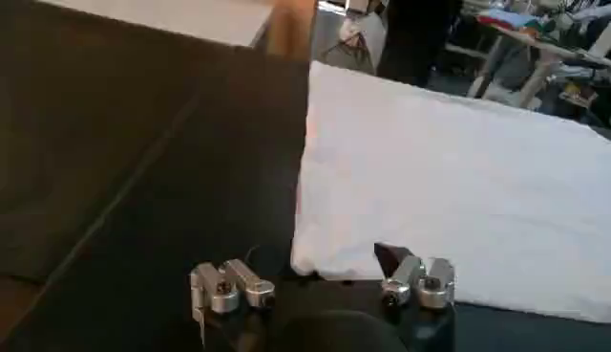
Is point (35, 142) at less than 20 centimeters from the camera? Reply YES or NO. NO
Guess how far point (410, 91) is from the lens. 56.8 centimeters
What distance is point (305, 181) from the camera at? 32.8 centimeters
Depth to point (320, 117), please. 43.8 centimeters
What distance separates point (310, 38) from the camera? 104.1 centimeters
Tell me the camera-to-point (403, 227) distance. 30.1 centimeters
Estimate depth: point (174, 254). 23.3 centimeters
